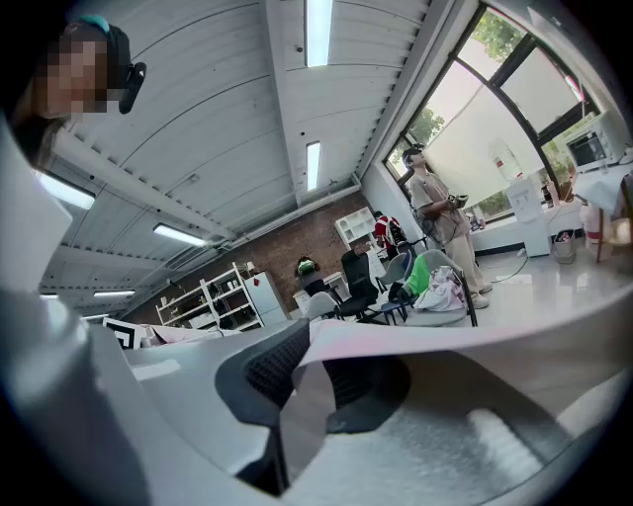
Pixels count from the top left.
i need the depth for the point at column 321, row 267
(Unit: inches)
146.9 in.

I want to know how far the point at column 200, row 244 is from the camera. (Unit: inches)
97.4 in.

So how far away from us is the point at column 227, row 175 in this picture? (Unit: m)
1.904 m.

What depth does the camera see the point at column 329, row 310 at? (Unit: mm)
1683 mm.

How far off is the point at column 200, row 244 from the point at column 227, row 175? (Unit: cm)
149.8 cm.

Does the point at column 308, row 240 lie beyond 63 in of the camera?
Yes.

